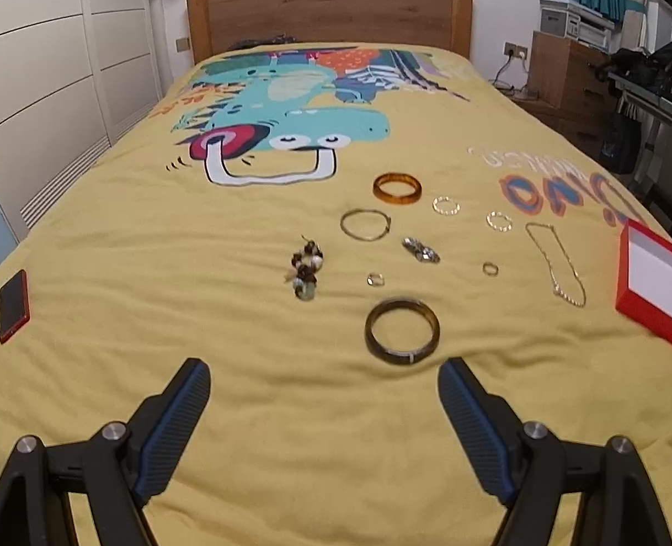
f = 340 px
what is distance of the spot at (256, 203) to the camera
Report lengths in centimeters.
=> Maybe 49.8 cm.
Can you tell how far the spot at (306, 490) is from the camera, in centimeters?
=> Looks like 22.4 cm.
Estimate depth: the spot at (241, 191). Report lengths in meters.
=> That's 0.526 m.
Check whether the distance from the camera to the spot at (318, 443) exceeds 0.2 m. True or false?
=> True.
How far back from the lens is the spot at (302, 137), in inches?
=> The spot at (302, 137) sits about 26.5 in away.
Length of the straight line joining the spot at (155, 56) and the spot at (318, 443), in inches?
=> I get 84.9 in.
